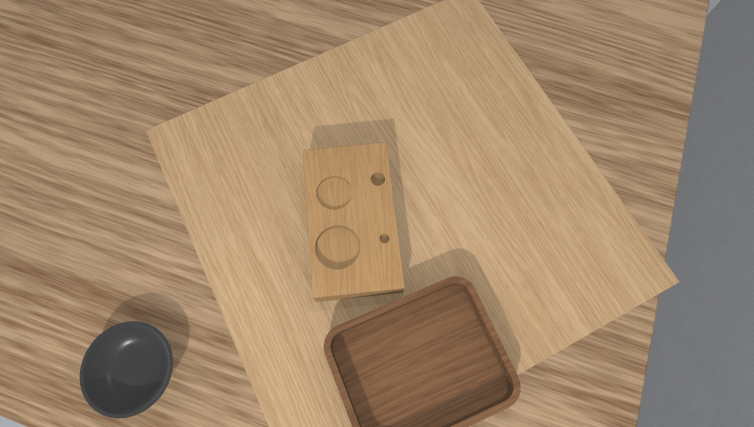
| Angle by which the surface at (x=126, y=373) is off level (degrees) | 0° |
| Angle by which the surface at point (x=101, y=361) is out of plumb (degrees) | 41° |
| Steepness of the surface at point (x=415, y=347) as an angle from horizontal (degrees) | 0° |
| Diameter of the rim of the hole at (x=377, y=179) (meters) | 0.014 metres |
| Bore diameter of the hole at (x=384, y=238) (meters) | 0.009 metres |
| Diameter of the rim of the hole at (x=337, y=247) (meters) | 0.042 metres |
